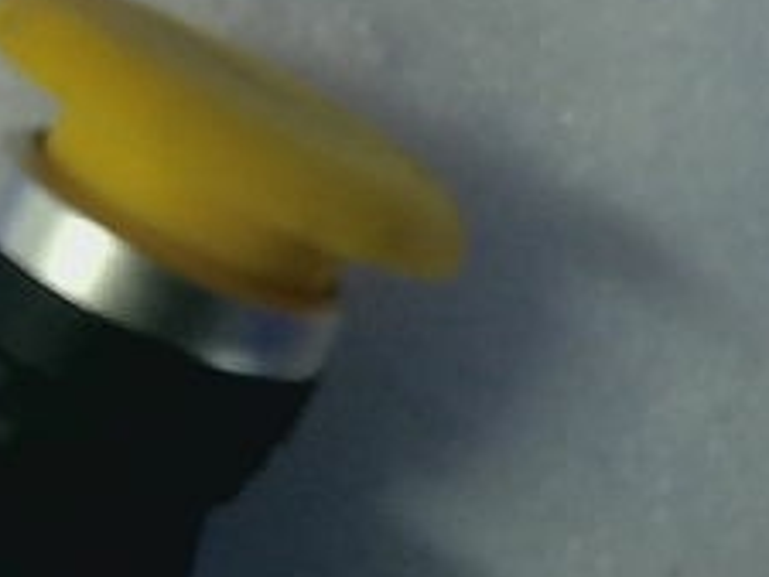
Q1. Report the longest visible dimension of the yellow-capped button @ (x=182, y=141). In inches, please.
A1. 1.3

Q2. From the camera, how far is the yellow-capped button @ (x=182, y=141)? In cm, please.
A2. 11.3

